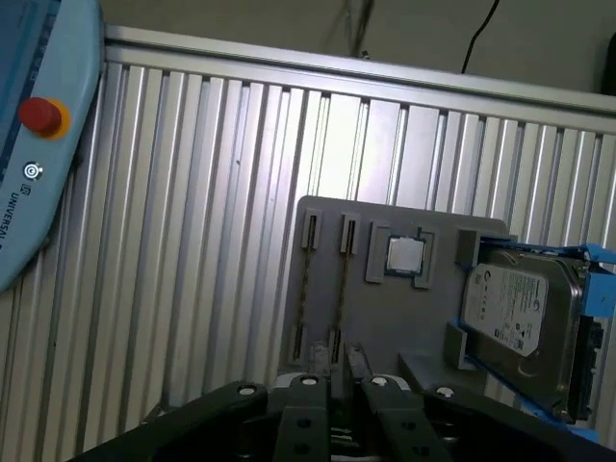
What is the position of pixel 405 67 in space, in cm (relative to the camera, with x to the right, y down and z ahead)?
(9.5, -16.4, 37.0)

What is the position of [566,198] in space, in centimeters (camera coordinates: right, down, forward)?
(25.9, -3.7, 37.8)

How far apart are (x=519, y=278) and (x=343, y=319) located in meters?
0.160

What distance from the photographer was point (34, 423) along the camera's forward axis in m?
0.382

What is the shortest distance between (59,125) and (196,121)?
12.1 centimetres

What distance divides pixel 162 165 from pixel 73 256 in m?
0.127

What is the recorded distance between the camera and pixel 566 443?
79mm

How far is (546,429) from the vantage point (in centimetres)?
8.4

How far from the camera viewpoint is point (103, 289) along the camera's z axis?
0.377 meters

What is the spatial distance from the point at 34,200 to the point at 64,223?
0.128 feet

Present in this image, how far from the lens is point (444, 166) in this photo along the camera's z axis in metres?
0.375

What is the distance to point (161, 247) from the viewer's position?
0.377m

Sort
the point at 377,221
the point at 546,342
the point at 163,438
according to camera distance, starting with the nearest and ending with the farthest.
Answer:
the point at 163,438 → the point at 546,342 → the point at 377,221

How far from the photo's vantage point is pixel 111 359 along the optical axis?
383mm

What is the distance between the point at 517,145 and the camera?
38.2 cm

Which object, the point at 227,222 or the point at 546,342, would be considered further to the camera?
the point at 227,222

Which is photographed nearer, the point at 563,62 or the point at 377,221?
the point at 377,221

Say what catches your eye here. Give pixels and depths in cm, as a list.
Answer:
- ram (344,290): 36.7 cm
